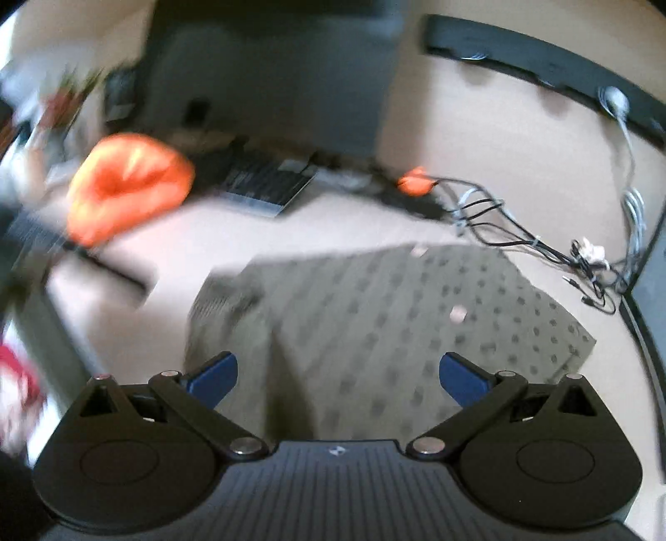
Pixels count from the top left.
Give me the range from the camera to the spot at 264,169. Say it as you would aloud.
Forty-nine centimetres.
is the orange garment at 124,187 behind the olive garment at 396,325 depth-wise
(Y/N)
Y.
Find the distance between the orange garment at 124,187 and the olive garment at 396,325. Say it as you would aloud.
Forty centimetres.
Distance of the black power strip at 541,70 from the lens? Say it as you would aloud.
Thirty-four centimetres.
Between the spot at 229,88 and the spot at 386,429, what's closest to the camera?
The spot at 386,429.
